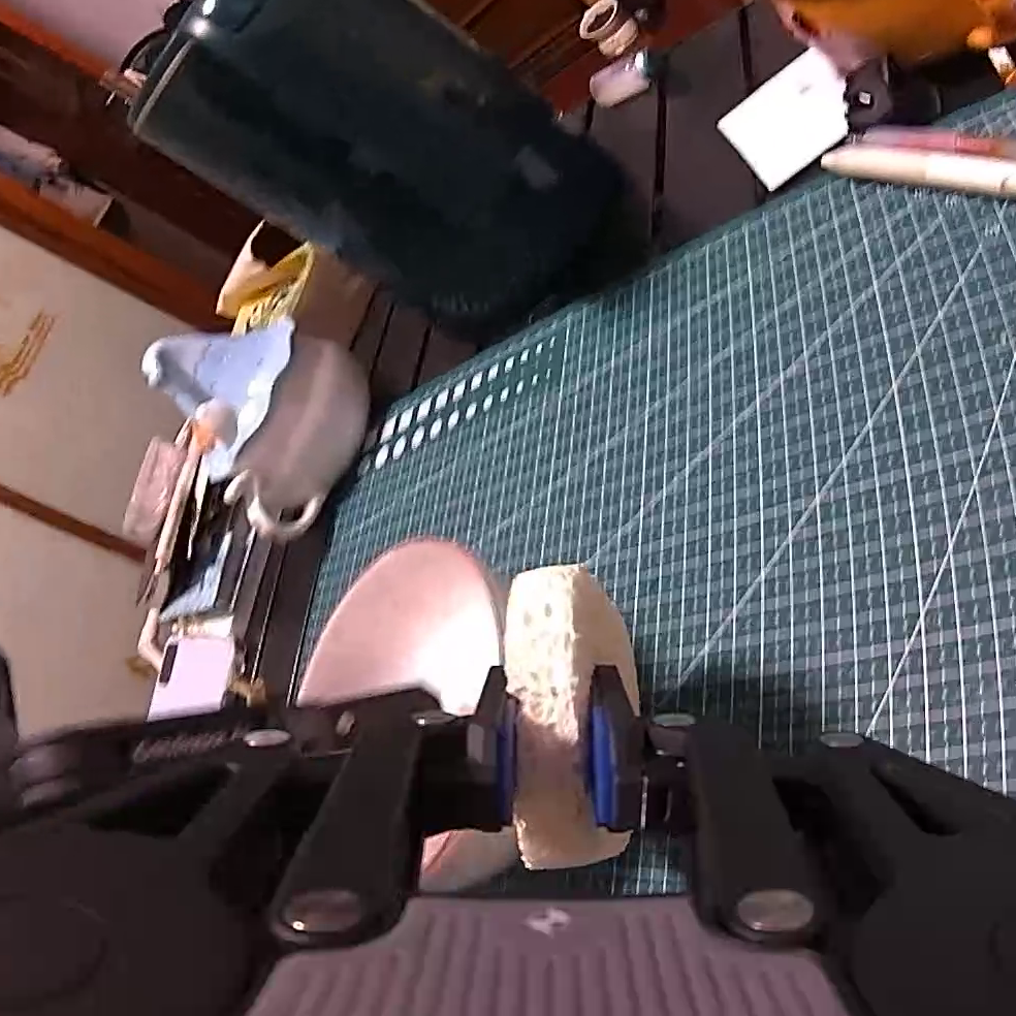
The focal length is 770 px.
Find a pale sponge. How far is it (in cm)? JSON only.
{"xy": [563, 679], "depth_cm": 12.5}
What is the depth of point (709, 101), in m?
0.363
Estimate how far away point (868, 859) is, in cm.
6.2
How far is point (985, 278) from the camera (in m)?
0.205
